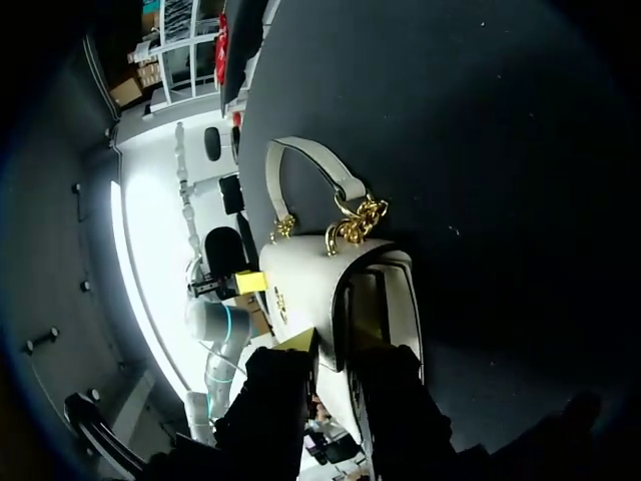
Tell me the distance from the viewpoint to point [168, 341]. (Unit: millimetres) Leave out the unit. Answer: 2137
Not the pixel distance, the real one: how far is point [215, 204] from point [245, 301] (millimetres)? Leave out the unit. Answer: 1325
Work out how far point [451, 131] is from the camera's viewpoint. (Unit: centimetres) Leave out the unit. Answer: 6.2
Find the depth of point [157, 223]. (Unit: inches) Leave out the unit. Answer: 84.0
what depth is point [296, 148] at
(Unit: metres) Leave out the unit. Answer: 0.141
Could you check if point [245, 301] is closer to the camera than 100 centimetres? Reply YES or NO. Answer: NO.
